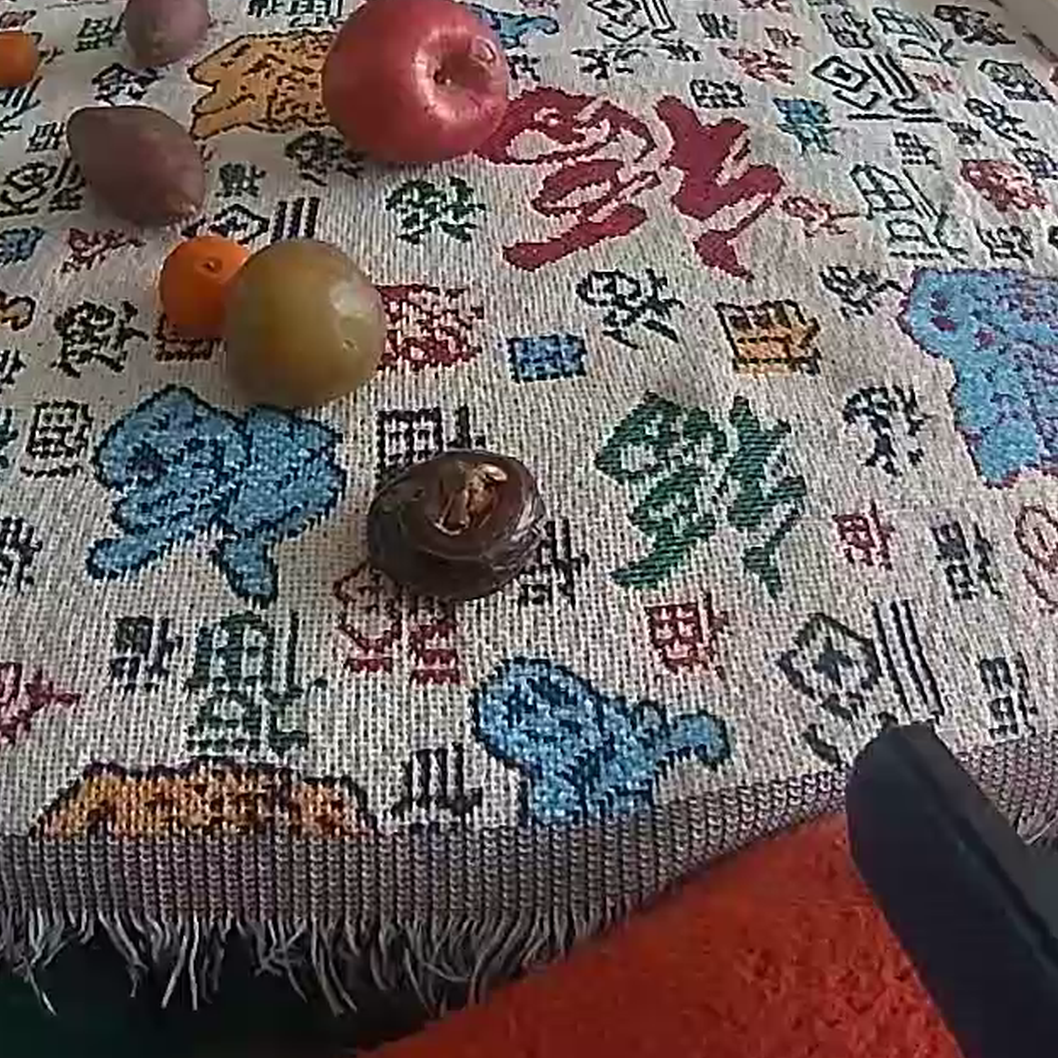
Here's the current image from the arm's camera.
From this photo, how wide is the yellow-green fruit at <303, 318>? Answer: Around 4.6 cm across.
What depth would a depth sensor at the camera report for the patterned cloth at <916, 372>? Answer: About 31.6 cm.
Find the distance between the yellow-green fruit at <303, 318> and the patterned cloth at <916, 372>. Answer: Approximately 19.9 cm.
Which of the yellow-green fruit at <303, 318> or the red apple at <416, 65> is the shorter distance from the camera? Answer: That's the yellow-green fruit.
